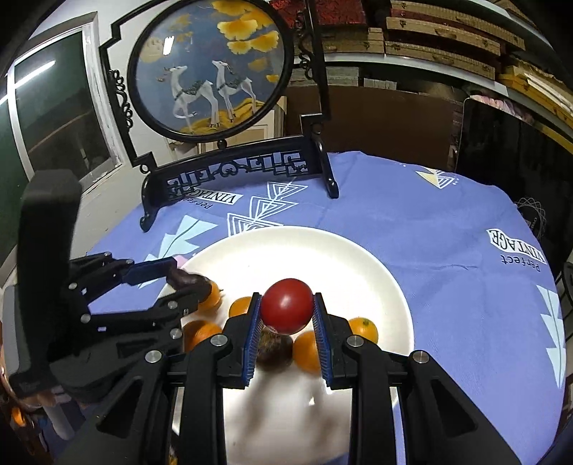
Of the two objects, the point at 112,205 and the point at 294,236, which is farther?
the point at 112,205

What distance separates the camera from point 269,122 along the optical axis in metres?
0.999

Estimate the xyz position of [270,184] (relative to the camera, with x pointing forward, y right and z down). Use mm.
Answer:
(433, -36, -119)

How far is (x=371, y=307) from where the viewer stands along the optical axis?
0.649ft

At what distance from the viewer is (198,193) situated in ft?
1.472

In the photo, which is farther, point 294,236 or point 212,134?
point 212,134

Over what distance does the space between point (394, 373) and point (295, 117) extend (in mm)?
1179

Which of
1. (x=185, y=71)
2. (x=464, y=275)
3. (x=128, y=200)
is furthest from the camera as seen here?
(x=128, y=200)

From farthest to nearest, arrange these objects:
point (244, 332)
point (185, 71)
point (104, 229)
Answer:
point (104, 229) > point (185, 71) > point (244, 332)

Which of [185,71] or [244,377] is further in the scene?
[185,71]

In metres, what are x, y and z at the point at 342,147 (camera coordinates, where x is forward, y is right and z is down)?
(0.999, 0.268, -0.473)

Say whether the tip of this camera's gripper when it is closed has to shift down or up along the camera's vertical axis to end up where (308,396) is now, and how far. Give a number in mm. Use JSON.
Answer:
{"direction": "down", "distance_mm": 92}

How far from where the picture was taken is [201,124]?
332mm

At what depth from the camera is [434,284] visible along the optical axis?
21.3cm

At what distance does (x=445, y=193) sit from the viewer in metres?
0.340

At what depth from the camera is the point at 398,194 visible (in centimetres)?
35.3

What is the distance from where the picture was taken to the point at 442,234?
264mm

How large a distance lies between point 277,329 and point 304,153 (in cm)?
36.1

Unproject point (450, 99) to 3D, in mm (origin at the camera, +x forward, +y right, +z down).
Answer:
(613, 719, -639)

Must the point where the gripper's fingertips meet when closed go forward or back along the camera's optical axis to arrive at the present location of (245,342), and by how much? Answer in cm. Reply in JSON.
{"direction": "back", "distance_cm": 5.3}

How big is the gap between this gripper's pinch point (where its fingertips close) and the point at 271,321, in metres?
0.027

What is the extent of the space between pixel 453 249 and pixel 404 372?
0.260 meters

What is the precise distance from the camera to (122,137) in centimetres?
30.9

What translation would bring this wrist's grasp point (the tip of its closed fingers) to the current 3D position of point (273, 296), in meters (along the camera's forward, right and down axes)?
(-0.021, -0.008, -0.010)

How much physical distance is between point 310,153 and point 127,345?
0.404 meters

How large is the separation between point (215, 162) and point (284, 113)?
80.2 centimetres

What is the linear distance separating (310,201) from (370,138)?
30.24 inches
